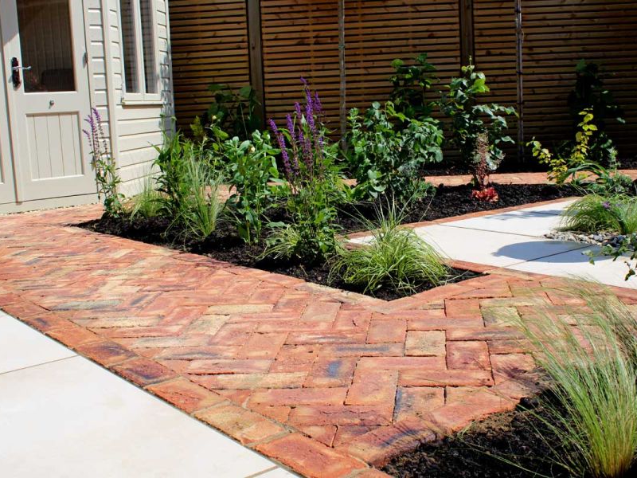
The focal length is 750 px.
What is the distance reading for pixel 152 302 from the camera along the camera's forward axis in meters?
4.03

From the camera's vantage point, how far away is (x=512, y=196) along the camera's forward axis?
718 cm

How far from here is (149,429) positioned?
8.02 ft

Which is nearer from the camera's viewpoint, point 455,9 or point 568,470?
point 568,470

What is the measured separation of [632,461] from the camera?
6.63 feet

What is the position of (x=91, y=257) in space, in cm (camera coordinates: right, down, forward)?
(-158, 13, 522)

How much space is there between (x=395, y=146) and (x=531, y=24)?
5.11 m

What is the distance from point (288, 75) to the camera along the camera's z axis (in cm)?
1047

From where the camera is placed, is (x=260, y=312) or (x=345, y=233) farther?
(x=345, y=233)

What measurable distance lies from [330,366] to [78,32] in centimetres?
588

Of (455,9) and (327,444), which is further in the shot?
(455,9)

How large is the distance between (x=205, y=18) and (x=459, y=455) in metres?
9.26

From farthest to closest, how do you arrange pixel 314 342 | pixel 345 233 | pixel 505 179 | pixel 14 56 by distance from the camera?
1. pixel 505 179
2. pixel 14 56
3. pixel 345 233
4. pixel 314 342

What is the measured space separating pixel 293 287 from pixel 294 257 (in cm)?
65

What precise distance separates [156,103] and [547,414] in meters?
7.75

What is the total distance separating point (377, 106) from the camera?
6514mm

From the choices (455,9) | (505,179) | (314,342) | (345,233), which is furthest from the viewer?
(455,9)

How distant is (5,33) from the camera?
280 inches

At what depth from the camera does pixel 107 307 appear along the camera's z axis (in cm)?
395

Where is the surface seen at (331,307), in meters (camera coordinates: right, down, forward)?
(0.07, 0.35, 3.80)

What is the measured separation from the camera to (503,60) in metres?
10.2

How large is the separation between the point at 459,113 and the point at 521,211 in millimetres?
1338

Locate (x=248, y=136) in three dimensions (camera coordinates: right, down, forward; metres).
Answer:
(-0.94, -1.37, 10.07)
